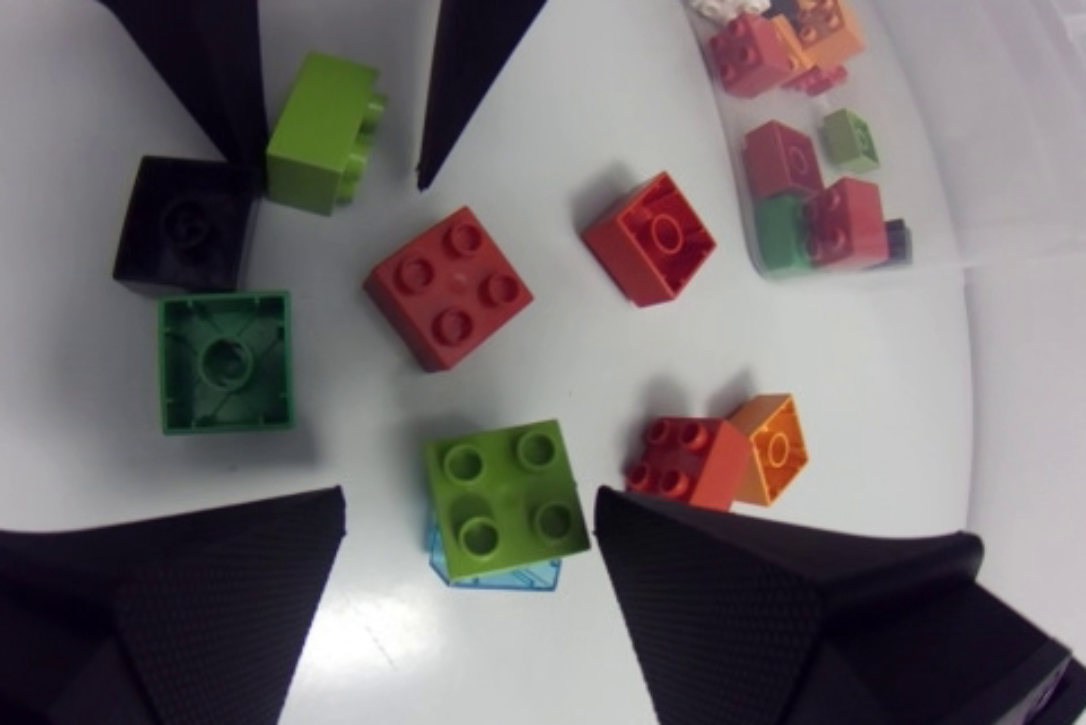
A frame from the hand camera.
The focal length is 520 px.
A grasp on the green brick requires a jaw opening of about 3.1 cm.
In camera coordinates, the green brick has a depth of 10.9 cm.
